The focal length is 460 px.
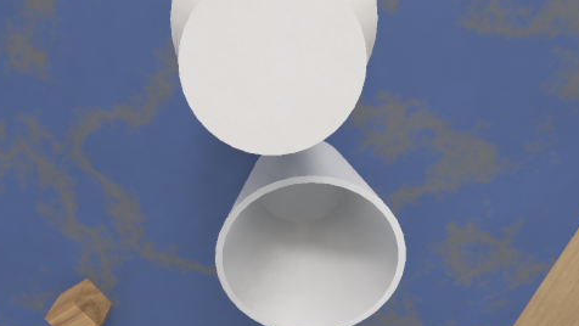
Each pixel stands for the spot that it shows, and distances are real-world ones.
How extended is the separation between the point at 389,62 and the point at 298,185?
0.276 ft

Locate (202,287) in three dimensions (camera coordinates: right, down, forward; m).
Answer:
(-0.058, 0.083, 0.301)

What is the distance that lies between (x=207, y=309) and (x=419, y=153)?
0.563ft

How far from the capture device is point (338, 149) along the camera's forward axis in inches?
10.42

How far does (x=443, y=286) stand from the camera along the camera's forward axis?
0.999 feet

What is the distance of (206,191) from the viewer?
0.273 m

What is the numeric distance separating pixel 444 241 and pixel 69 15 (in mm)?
251

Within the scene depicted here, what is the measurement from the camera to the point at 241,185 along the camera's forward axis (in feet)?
0.892

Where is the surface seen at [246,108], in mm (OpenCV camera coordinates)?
(-7, -9, 76)

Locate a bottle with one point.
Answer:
(273, 43)

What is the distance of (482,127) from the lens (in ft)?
0.860

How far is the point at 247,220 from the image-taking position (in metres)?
0.242

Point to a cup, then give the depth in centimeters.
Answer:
(309, 245), 26.1 centimeters

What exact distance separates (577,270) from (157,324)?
4.713ft

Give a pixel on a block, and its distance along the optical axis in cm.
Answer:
(78,312), 27.5 cm

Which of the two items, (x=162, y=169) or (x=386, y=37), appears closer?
(x=386, y=37)

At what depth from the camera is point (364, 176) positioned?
0.272 meters

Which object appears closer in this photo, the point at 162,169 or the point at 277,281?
the point at 277,281

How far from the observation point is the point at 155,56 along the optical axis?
0.241 m
